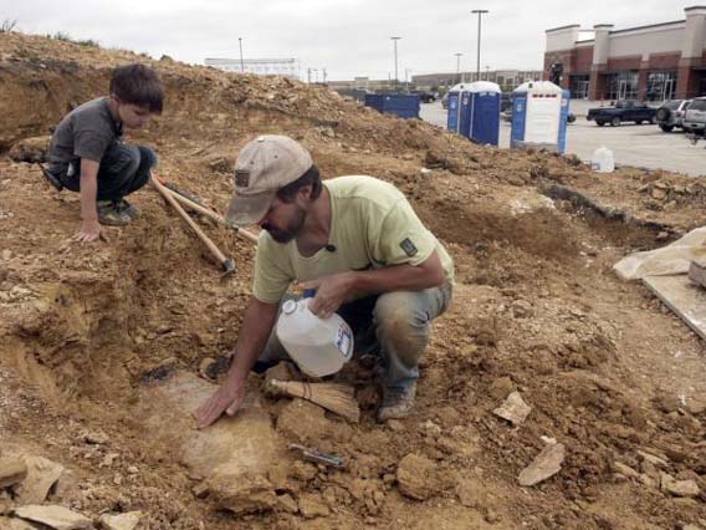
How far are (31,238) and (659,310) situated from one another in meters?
4.19

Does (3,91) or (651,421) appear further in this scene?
(3,91)

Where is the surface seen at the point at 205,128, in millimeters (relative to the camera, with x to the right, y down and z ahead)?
(-1775, -1641, 7527)

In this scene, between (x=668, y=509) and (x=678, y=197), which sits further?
(x=678, y=197)

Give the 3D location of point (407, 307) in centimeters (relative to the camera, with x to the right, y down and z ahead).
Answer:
(23, 18, 260)

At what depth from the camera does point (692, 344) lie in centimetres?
395

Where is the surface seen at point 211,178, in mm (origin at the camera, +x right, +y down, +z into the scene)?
(-1325, -812, 5867)

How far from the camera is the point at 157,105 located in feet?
11.3

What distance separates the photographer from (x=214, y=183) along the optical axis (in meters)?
5.76

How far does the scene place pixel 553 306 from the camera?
14.0 feet

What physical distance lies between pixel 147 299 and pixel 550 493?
8.26ft

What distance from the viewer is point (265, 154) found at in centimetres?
217

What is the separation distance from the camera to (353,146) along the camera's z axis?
7.54 metres

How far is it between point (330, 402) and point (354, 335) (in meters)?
0.50

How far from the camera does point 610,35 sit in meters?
42.7

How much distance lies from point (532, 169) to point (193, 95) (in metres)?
4.34

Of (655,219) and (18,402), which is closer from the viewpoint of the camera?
(18,402)

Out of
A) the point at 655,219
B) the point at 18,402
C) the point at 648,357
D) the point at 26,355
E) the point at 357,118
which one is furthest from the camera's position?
the point at 357,118

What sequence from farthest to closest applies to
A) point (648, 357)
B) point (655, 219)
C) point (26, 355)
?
1. point (655, 219)
2. point (648, 357)
3. point (26, 355)

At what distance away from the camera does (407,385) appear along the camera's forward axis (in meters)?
2.85

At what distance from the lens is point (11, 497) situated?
1.67m

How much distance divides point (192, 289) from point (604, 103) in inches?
1699

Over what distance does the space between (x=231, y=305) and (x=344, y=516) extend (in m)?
1.92
